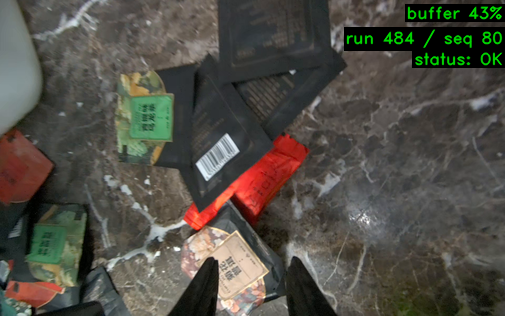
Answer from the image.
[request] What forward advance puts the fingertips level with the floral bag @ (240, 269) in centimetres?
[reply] 2.8
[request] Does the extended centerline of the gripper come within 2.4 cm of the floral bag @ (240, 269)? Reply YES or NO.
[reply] NO.
